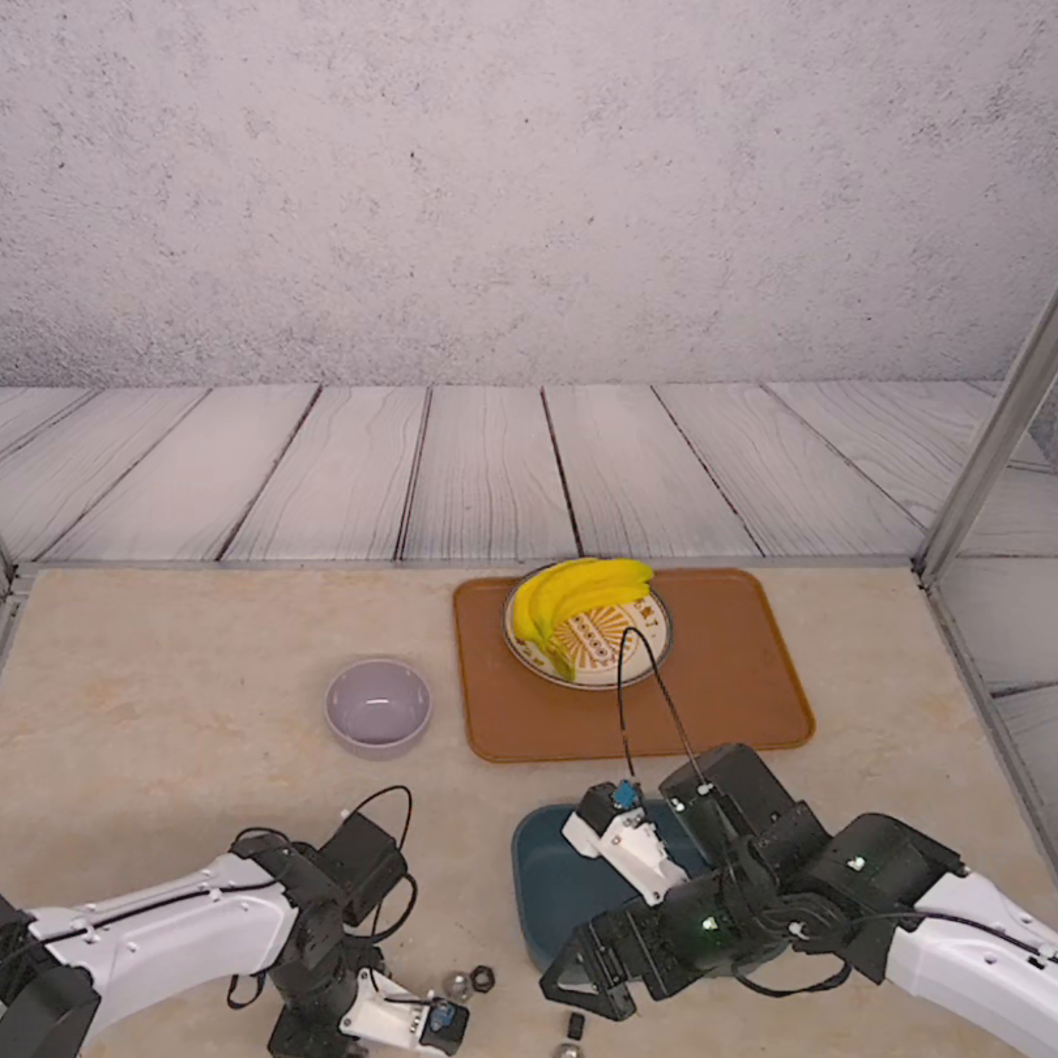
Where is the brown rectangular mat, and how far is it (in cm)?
(732, 658), 112.2 cm
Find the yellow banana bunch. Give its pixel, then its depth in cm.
(545, 597), 111.7 cm
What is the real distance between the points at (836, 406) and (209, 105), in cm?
72.1
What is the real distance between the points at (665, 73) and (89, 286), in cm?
57.5
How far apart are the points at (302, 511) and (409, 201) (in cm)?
40.0
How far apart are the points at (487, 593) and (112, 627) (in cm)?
45.5
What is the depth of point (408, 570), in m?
1.260
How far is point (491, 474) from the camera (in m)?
1.163
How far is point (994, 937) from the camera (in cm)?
50.4
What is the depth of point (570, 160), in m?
0.899
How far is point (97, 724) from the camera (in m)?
1.080
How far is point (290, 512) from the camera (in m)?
1.212
